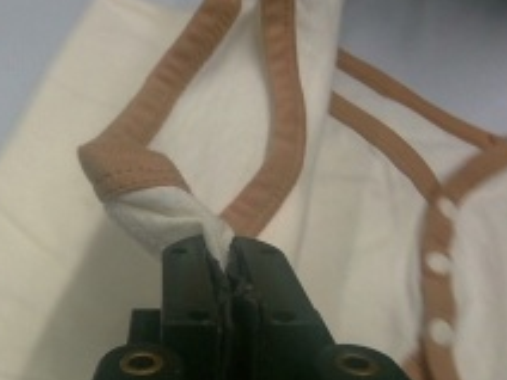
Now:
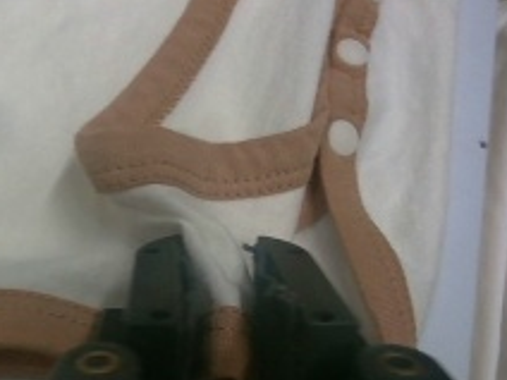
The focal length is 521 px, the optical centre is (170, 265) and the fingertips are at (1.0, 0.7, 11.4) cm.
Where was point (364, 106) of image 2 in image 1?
[453, 305]
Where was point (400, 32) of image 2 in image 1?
[472, 239]
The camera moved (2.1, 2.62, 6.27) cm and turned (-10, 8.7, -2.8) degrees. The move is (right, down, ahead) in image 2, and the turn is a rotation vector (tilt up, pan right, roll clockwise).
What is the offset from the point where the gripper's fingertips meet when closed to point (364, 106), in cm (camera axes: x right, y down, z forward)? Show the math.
Match in image 1: (453, 305)
Lens distortion: small
Corrected for the turn = (453, 305) rotated by (10, -8.7, 2.8) degrees = (358, 225)
Shift in y = 225 - 106 = 119 px
Pixels from centre = 225 - 265 = -40 px
Depth = (focal length * move down - pixels from centre * move ahead) / shift = (521 * 2.62 - (-40) * 6.27) / 119 = (1365.02 - (-250.8)) / 119 = 1615.82 / 119 = 13.6 cm
Right of the camera = (x - centre x) * depth / focal length = (364 - 170) * 13.6 / 521 = 5.1 cm
Down from the camera = (y - centre y) * depth / focal length = (106 - 265) * 13.6 / 521 = -4.2 cm
From the fingertips = (right, down, depth) - fingertips = (5.1, -4.2, 13.6) - (1.0, 0.7, 11.4) = (4.1, -4.9, 2.2) cm
If I closed now, would that point be between the fingertips? no
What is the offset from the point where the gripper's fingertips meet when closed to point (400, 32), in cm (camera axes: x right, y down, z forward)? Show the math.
Match in image 1: (472, 239)
Lens distortion: small
Corrected for the turn = (472, 239) rotated by (10, -8.7, 2.8) degrees = (382, 164)
Shift in y = 164 - 32 = 132 px
Pixels from centre = 164 - 265 = -101 px
Depth = (focal length * move down - pixels from centre * move ahead) / shift = (521 * 2.62 - (-101) * 6.27) / 132 = (1365.02 - (-633.27)) / 132 = 1998.29 / 132 = 15.1 cm
Right of the camera = (x - centre x) * depth / focal length = (400 - 170) * 15.1 / 521 = 6.7 cm
Down from the camera = (y - centre y) * depth / focal length = (32 - 265) * 15.1 / 521 = -6.8 cm
From the fingertips = (right, down, depth) - fingertips = (6.7, -6.8, 15.1) - (1.0, 0.7, 11.4) = (5.7, -7.5, 3.7) cm
If I closed now, would that point be between the fingertips? no
